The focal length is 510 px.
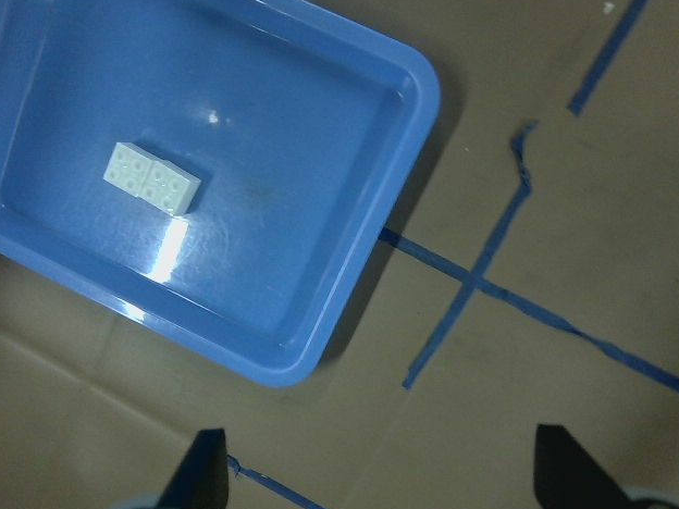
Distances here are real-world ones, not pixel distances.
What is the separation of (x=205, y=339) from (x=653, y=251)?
1.094 ft

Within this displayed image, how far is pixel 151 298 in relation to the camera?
0.411m

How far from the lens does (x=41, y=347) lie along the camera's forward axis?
1.484 ft

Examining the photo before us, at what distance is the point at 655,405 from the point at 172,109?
42.6 cm

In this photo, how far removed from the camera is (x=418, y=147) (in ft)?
1.109

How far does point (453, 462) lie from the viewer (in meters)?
0.404

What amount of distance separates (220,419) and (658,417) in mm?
344

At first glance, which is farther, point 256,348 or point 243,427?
point 243,427

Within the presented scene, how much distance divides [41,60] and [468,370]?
1.372 feet

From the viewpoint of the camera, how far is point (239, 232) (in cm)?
40.2

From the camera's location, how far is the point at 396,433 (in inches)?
16.03

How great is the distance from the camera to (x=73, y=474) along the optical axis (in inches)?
18.52

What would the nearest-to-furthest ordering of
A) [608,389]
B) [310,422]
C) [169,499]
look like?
1. [169,499]
2. [608,389]
3. [310,422]

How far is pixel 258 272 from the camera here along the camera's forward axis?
40.4 centimetres

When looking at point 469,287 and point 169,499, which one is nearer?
point 169,499

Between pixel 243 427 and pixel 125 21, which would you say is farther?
pixel 243 427

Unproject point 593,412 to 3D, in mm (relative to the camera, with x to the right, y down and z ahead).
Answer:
(190, 119, 378)

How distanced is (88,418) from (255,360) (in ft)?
0.614

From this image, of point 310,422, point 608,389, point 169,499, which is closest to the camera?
point 169,499

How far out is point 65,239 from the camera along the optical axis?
0.430 metres

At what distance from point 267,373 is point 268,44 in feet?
0.806

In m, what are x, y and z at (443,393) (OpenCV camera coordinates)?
(0.081, 0.108, 0.395)

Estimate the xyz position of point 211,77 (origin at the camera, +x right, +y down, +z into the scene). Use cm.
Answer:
(-9.7, -13.4, 38.4)
